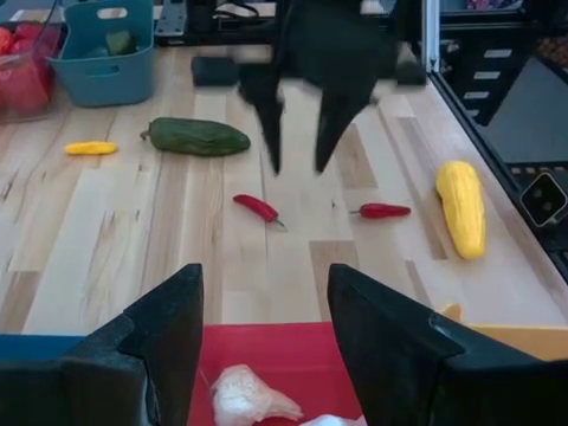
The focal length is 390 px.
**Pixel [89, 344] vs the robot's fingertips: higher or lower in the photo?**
Lower

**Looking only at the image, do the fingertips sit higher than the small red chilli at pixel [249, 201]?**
Nope

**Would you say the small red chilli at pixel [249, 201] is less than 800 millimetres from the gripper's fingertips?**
Yep

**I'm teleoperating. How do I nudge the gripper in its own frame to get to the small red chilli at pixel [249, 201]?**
Right by 8 millimetres, down by 71 millimetres, forward by 301 millimetres

